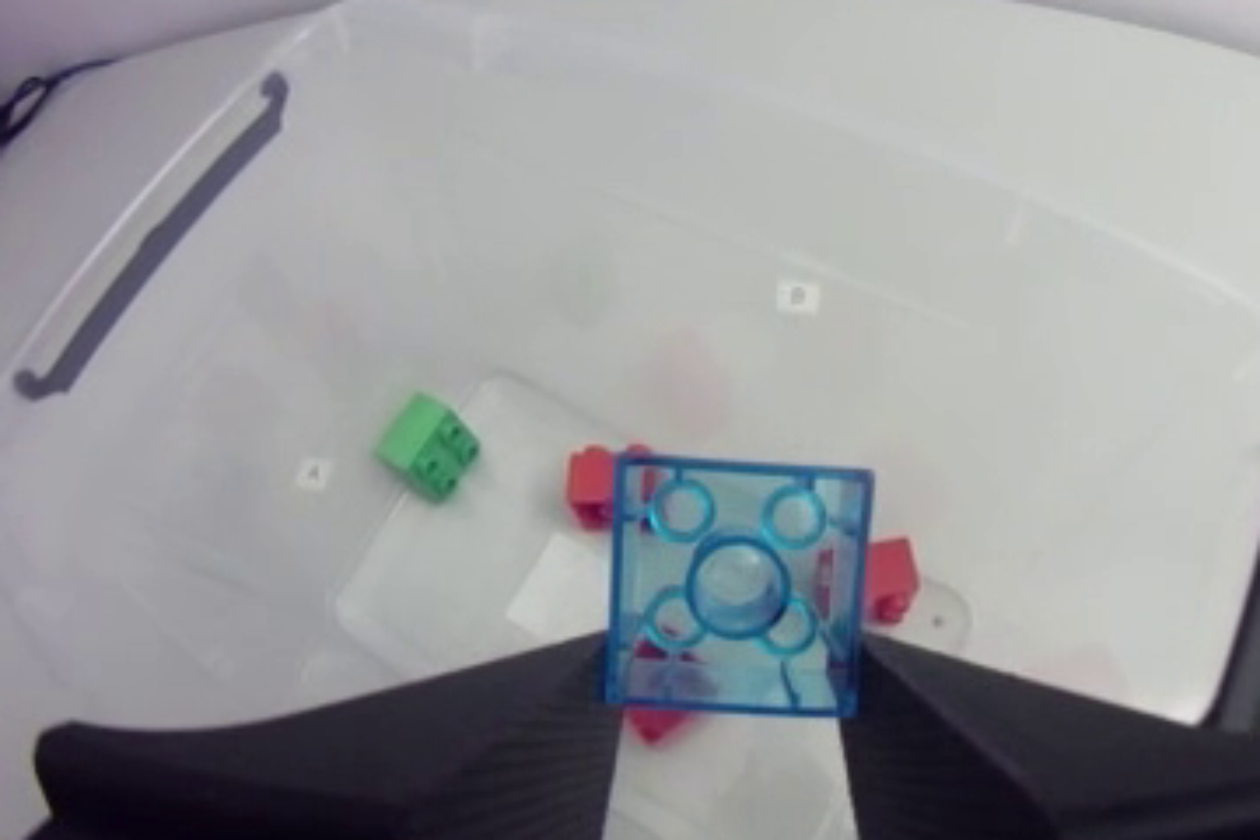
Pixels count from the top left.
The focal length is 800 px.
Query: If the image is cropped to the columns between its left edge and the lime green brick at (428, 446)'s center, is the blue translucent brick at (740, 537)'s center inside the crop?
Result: no
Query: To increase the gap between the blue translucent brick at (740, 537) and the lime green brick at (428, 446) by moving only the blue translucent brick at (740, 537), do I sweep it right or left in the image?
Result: right
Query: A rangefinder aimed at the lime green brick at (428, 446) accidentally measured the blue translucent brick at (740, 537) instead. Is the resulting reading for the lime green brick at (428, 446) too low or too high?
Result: too low
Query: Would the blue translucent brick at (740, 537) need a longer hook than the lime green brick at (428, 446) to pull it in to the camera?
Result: no
